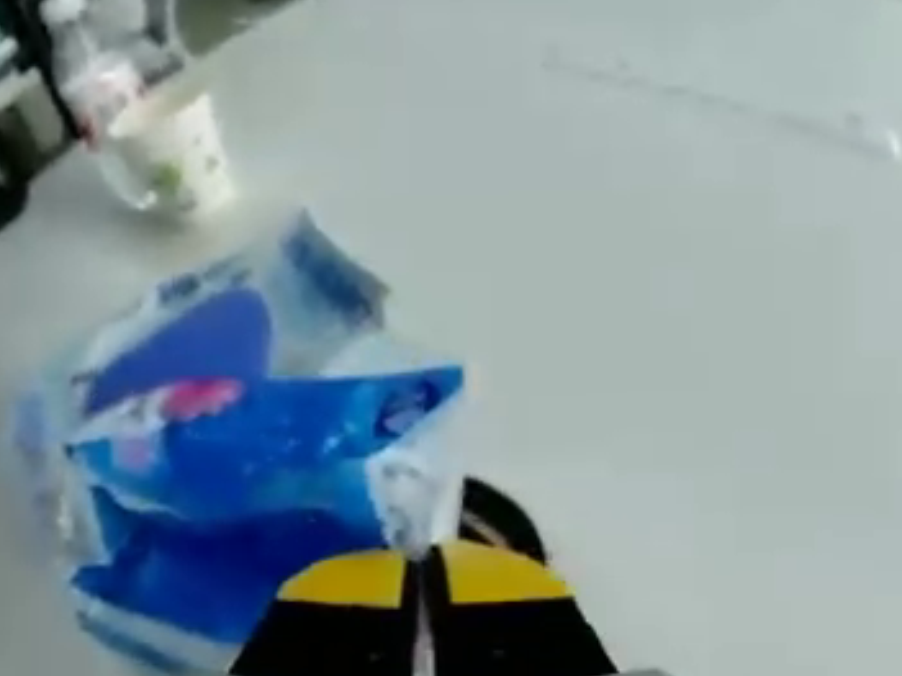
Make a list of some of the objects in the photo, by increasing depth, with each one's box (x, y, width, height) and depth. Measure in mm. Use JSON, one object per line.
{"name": "black tape roll", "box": [460, 476, 87, 89], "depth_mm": 173}
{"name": "white paper cup", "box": [105, 87, 131, 131], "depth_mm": 295}

